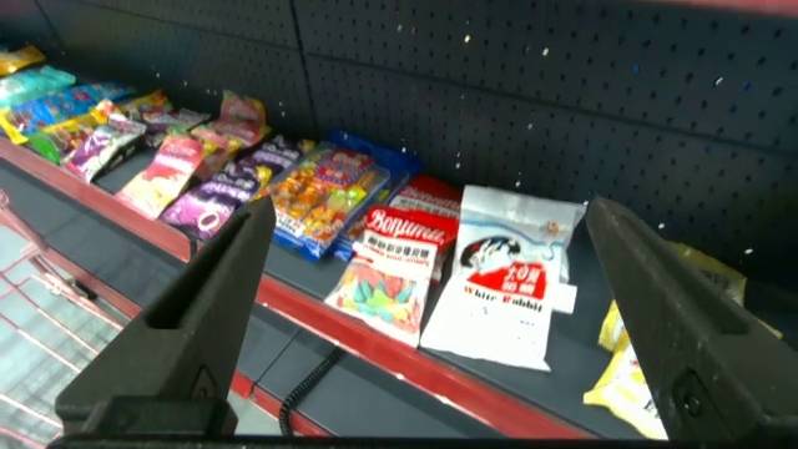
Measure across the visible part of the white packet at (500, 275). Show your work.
Real size ≈ 14.1 cm
Edge pixels: (452, 266), (573, 290)
Size in the image = √((573 - 452)² + (290 - 266)²) = 123 px
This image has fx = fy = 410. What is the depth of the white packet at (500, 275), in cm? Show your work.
Depth = focal length × real size / size in the image = 410 × 14.1 / 123 = 47.0 cm
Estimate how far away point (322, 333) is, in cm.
52.1
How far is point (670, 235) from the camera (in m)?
0.535
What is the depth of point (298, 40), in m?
0.643
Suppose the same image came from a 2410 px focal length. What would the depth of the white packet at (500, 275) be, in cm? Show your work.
Depth = focal length × real size / size in the image = 2410 × 14.1 / 123 = 276.3 cm
